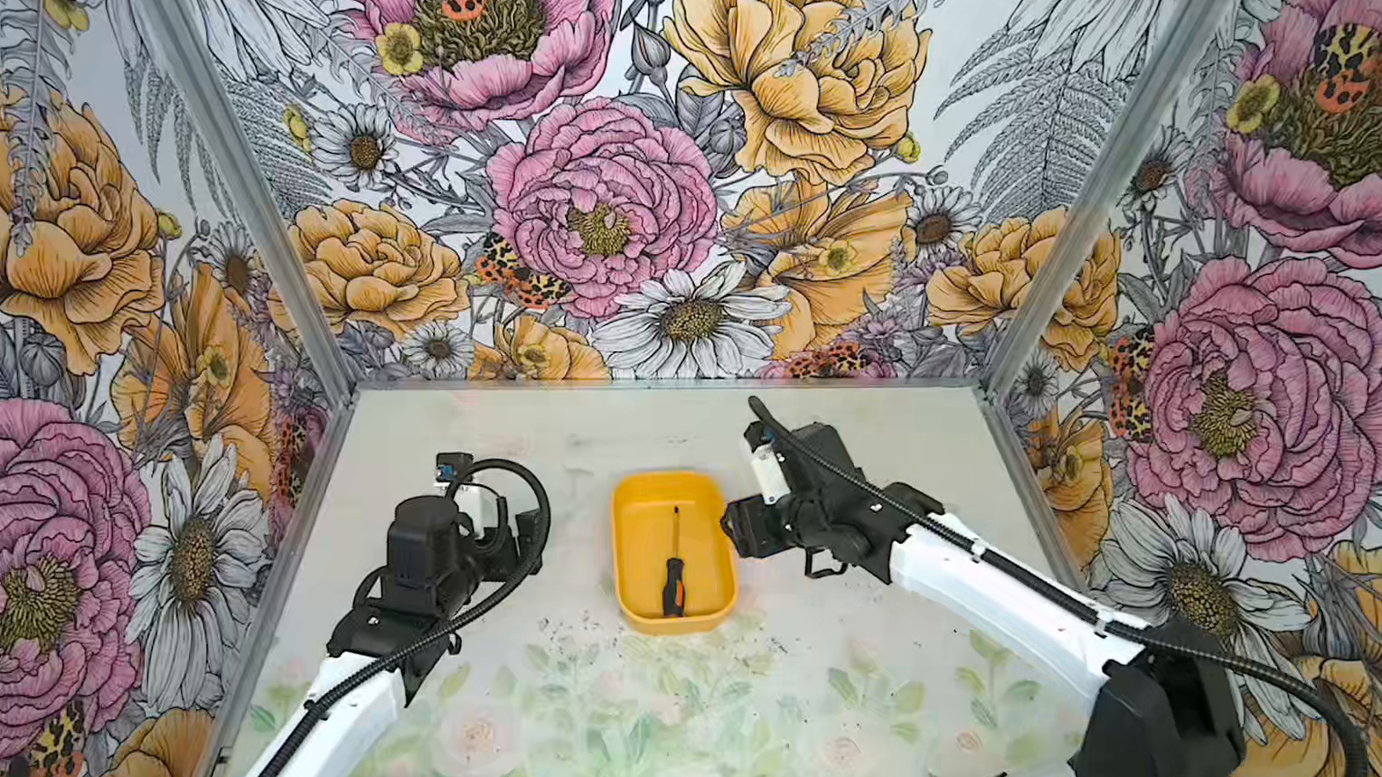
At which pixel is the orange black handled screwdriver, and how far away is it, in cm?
(675, 594), 94.0 cm
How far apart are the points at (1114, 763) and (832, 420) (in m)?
0.79
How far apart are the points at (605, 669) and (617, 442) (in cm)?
38.9
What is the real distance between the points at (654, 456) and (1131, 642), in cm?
76.3
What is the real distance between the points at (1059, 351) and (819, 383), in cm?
39.0
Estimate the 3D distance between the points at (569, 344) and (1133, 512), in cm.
89.2
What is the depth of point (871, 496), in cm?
56.4
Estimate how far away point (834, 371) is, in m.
1.28
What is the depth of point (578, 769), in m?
0.83
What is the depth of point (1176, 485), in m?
0.86
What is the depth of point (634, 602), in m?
0.95
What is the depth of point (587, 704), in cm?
87.6
